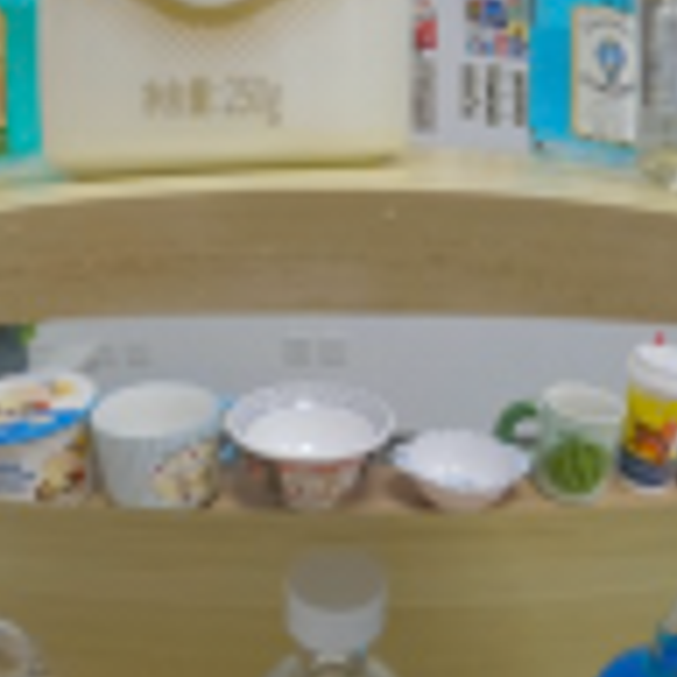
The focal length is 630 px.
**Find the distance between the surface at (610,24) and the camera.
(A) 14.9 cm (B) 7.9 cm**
(A)

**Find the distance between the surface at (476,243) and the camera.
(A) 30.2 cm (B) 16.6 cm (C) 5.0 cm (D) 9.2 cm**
(C)

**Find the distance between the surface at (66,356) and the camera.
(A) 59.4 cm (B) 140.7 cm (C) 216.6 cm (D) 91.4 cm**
(B)

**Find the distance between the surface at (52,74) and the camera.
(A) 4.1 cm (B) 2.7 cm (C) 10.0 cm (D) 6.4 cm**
(D)

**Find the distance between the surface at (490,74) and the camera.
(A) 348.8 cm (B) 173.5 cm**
(B)

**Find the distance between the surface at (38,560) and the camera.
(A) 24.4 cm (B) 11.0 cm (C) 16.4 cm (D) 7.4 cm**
(A)

